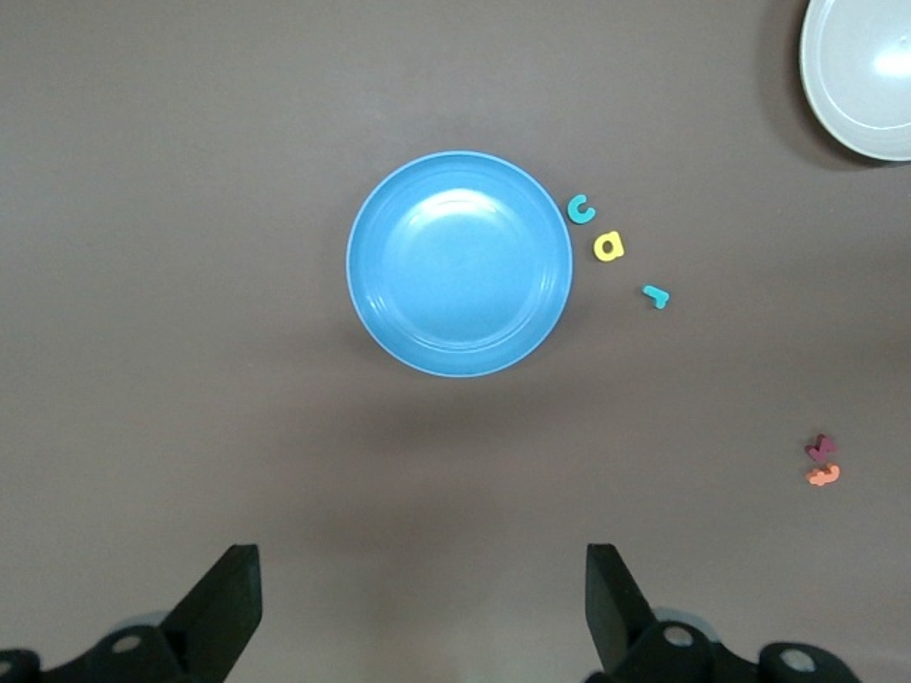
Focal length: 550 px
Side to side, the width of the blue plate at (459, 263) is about 7.8 inches.
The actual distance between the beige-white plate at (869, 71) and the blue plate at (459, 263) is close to 15.5 inches.
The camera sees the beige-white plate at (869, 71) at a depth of 18.8 inches.
